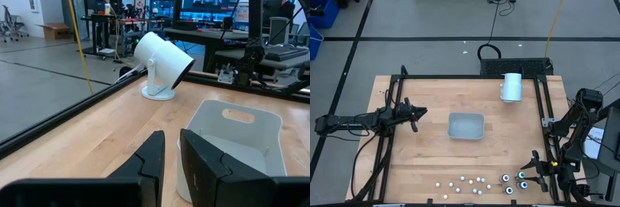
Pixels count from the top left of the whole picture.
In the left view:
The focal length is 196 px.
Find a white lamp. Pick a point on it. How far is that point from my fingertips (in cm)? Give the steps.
Where the fingertips would meet: pixel (171, 134), depth: about 11.0 cm
White lamp: pixel (160, 62), depth: about 52.8 cm
Forward = object depth - fingertip depth = 52.8 - 11.0 = 41.8 cm
Right of the fingertips: about 1.1 cm
Down from the fingertips: about -12.1 cm
Total distance = sqrt(forward^2 + right^2 + down^2) = sqrt(41.8^2 + 1.1^2 + (-12.1)^2) = 43.5 cm
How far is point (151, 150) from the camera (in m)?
0.077
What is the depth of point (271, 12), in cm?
269.0
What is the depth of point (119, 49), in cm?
377.0
